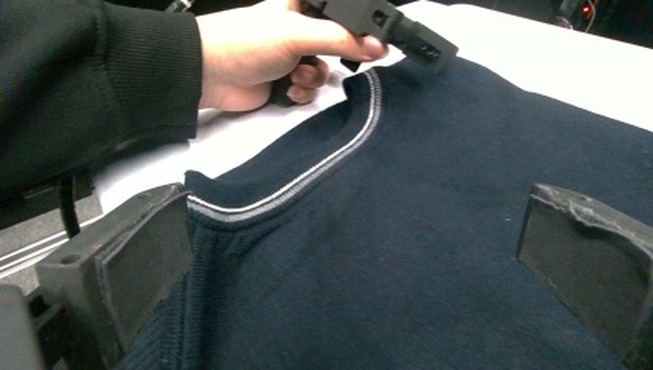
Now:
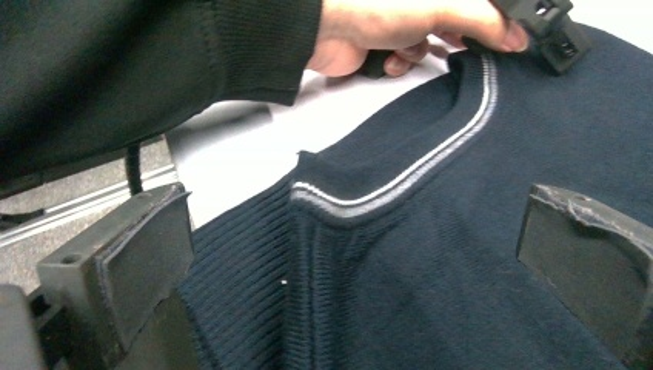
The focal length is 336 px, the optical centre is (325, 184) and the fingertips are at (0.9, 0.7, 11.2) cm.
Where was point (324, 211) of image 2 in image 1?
[205, 215]
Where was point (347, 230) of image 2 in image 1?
[229, 232]
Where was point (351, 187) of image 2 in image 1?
[236, 197]
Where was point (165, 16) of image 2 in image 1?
[65, 79]
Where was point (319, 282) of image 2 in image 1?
[195, 275]
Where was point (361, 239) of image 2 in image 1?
[243, 239]
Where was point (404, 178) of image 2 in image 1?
[287, 189]
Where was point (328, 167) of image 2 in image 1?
[213, 182]
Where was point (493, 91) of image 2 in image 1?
[377, 113]
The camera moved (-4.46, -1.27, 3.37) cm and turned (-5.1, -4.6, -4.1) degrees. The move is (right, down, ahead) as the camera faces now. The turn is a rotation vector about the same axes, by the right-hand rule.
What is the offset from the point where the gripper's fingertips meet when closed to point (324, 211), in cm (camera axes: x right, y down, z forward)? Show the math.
Match in image 1: (205, 215)
Lens distortion: small
Corrected for the turn = (205, 215) rotated by (5.1, 4.6, 4.1) degrees = (234, 177)
Shift in x = 234 - 324 = -90 px
Pixels from centre = 234 - 325 = -91 px
Depth = (focal length * move right - pixels from centre * move ahead) / shift = (336 * (-4.46) - (-91) * 3.37) / (-90) = (-1498.56 - (-306.67)) / (-90) = -1191.89 / (-90) = 13.2 cm
Right of the camera = (x - centre x) * depth / focal length = (324 - 325) * 13.2 / 336 = 0.0 cm
Down from the camera = (y - centre y) * depth / focal length = (211 - 184) * 13.2 / 336 = 1.1 cm
From the fingertips = (right, down, depth) - fingertips = (0.0, 1.1, 13.2) - (0.9, 0.7, 11.2) = (-0.9, 0.4, 2.0) cm
Between the fingers? no
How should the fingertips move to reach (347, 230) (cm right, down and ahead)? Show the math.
Match in image 1: (229, 232)
Lens distortion: small
Corrected for the turn = (229, 232) rotated by (5.1, 4.6, 4.1) degrees = (256, 195)
Shift in x = 256 - 347 = -91 px
Pixels from centre = 256 - 325 = -69 px
Depth = (focal length * move right - pixels from centre * move ahead) / shift = (336 * (-4.46) - (-69) * 3.37) / (-91) = (-1498.56 - (-232.53)) / (-91) = -1266.03 / (-91) = 13.9 cm
Right of the camera = (x - centre x) * depth / focal length = (347 - 325) * 13.9 / 336 = 0.9 cm
Down from the camera = (y - centre y) * depth / focal length = (230 - 184) * 13.9 / 336 = 1.9 cm
From the fingertips = (right, down, depth) - fingertips = (0.9, 1.9, 13.9) - (0.9, 0.7, 11.2) = (0.0, 1.2, 2.7) cm
Between the fingers? no
